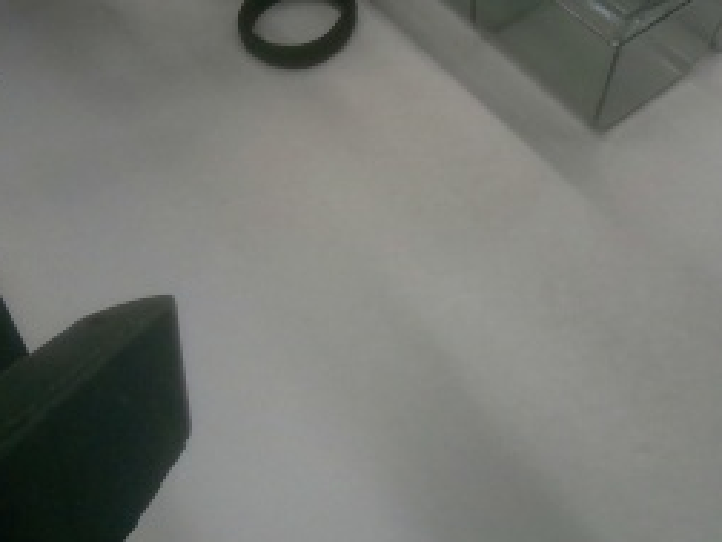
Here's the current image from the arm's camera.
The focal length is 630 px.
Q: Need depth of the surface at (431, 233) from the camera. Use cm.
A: 19.7 centimeters
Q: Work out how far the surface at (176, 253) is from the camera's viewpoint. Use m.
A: 0.202 meters
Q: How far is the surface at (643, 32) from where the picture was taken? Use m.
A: 0.170 meters
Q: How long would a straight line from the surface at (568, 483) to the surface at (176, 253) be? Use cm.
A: 13.5 centimeters
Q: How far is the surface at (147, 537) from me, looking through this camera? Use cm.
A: 16.3 centimeters
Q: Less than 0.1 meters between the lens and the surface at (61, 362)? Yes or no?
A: yes
